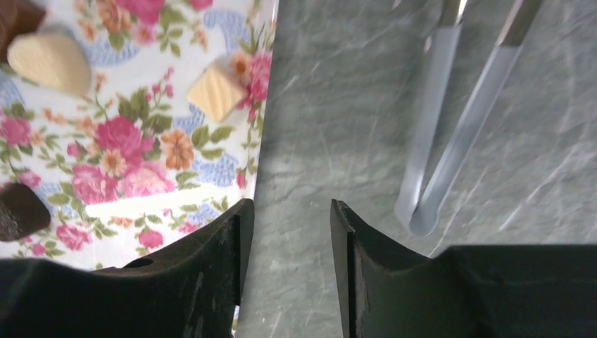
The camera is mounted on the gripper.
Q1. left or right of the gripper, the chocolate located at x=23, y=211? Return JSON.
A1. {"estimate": "left"}

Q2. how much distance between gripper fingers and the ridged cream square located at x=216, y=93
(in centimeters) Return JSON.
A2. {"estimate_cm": 7.5}

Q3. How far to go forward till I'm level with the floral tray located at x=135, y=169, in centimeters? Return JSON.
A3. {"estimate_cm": 4.0}

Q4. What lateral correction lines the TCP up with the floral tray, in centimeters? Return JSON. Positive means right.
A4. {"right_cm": -10.0}

